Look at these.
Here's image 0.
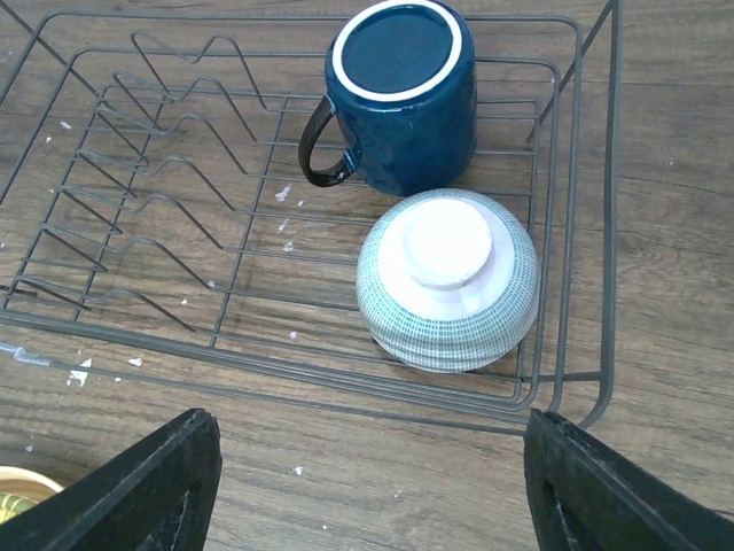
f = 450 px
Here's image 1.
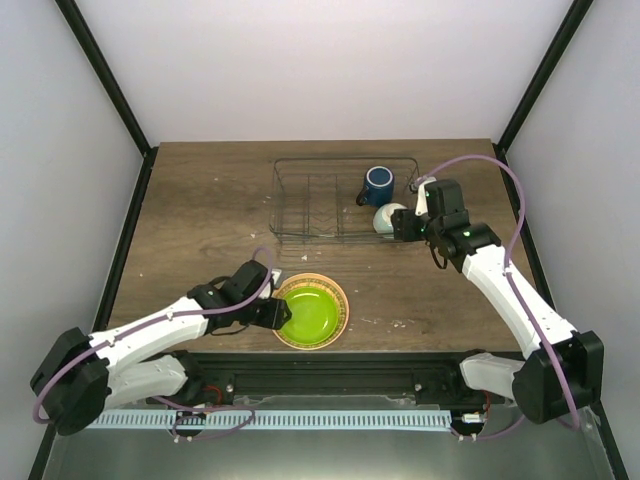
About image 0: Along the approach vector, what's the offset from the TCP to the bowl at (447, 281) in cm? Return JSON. {"estimate_cm": 12.5}
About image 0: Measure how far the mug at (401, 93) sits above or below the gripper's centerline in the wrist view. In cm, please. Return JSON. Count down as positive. {"down_cm": -5.9}
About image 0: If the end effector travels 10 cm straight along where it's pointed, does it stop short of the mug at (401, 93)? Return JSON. {"estimate": true}
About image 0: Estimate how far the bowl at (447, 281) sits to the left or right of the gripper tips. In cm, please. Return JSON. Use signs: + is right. {"right_cm": 3.7}
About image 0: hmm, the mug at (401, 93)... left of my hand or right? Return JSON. {"estimate": "right"}
